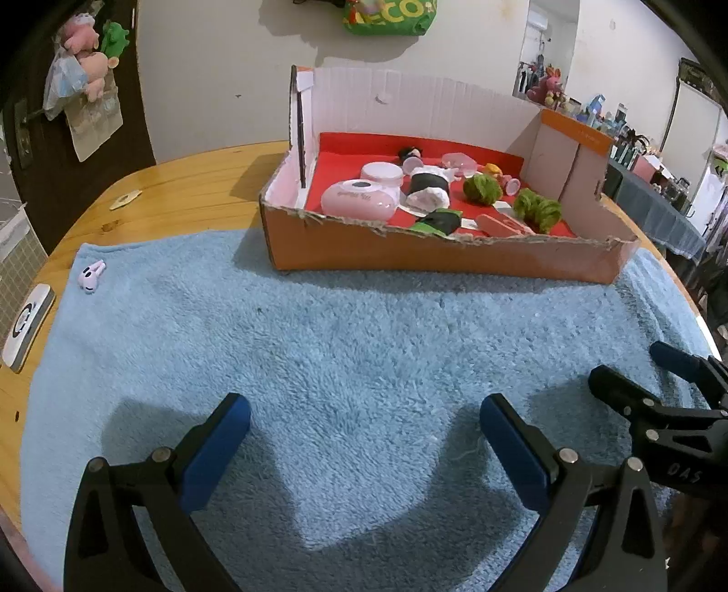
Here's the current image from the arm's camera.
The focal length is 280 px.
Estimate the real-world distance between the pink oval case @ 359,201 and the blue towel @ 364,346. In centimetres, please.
9.2cm
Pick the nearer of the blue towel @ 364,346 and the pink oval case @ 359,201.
The blue towel
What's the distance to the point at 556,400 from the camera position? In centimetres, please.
11.5cm
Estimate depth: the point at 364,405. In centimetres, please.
11.4cm
